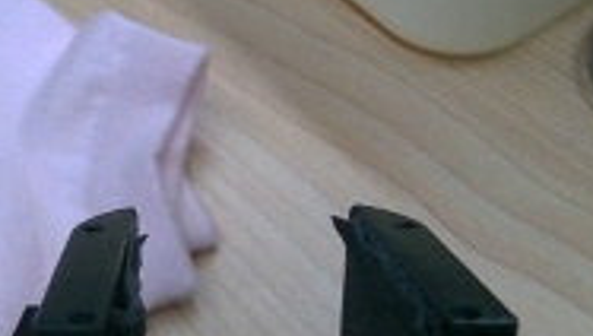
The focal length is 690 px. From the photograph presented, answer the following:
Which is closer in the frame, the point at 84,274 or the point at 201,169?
the point at 84,274

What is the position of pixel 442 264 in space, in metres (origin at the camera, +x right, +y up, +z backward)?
(0.016, -0.011, -0.081)

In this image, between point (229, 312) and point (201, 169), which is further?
point (201, 169)

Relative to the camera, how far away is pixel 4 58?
180 millimetres

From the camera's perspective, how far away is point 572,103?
19.7 centimetres

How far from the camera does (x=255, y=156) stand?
17.5cm

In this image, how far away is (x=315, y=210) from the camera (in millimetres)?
167

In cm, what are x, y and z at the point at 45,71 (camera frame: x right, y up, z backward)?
(-6.6, 2.6, -17.5)

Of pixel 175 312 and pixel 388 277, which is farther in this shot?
pixel 175 312

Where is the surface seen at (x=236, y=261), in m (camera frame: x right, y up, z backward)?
(-0.014, -0.021, -0.156)

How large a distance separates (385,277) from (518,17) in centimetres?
12.7

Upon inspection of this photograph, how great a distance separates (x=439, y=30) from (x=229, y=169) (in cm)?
6.7

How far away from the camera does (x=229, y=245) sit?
6.23 inches

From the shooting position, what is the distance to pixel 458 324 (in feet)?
0.228

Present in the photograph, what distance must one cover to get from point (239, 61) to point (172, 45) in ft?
0.104

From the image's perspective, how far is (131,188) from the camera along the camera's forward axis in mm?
152

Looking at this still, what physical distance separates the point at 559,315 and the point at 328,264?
1.98 inches

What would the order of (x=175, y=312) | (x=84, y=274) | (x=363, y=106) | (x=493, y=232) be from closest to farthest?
1. (x=84, y=274)
2. (x=175, y=312)
3. (x=493, y=232)
4. (x=363, y=106)

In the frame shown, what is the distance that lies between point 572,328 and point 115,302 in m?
0.116

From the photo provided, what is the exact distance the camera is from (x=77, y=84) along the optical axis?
16.1 centimetres

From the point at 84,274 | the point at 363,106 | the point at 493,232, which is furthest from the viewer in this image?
the point at 363,106

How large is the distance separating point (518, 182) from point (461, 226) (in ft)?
0.068

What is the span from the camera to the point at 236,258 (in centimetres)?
15.7
